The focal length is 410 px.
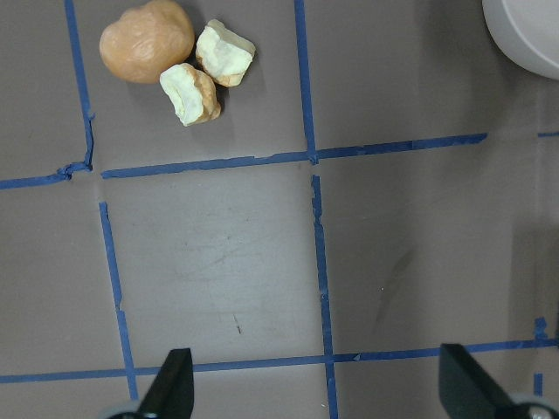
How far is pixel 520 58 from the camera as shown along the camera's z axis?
1.287 feet

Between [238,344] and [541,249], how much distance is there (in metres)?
0.364

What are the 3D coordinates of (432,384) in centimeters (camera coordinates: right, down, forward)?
(17.9, 21.5, 50.1)

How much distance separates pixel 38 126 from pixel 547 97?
53.4 centimetres

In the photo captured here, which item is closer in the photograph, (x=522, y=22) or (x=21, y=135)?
(x=522, y=22)

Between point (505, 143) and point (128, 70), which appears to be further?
point (505, 143)

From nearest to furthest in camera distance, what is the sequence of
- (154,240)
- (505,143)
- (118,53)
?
(118,53) → (505,143) → (154,240)

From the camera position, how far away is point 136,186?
1.480 ft

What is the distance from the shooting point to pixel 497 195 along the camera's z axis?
44.1 centimetres

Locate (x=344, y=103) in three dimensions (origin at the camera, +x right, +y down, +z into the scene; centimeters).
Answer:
(6.0, -11.0, 42.3)

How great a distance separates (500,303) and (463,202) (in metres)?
0.132

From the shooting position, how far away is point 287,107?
1.398ft

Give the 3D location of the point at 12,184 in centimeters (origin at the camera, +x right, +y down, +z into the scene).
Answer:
(-30.6, -2.8, 45.4)

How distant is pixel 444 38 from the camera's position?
0.405 meters

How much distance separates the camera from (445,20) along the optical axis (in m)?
0.400

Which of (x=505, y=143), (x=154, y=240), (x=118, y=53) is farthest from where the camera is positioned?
(x=154, y=240)

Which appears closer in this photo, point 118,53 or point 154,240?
point 118,53

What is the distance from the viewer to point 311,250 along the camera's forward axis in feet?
1.516

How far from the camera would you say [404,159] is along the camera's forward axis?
0.434 metres

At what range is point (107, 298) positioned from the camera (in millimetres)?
484

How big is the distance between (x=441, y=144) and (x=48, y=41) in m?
0.421

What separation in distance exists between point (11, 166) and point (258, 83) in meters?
0.288

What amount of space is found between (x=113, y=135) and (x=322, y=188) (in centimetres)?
23.3
